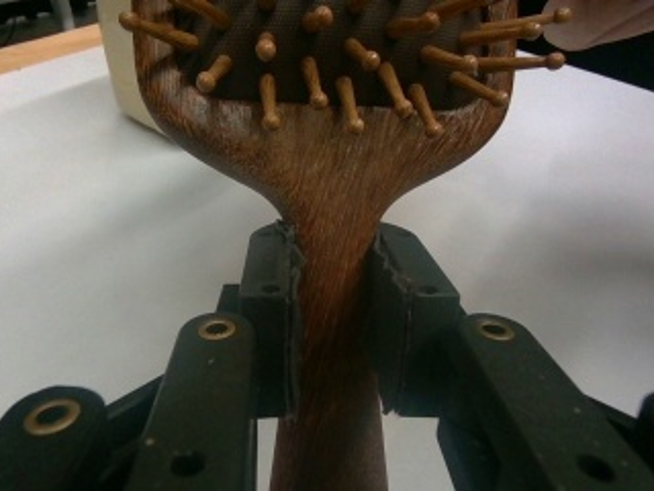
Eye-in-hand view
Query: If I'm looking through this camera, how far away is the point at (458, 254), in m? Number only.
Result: 0.255
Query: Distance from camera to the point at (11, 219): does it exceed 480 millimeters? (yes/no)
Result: no
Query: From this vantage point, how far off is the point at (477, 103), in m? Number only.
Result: 0.088
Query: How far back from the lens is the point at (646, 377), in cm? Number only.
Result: 21.4
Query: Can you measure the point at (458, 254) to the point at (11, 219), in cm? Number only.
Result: 24.6
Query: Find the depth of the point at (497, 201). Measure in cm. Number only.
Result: 29.6
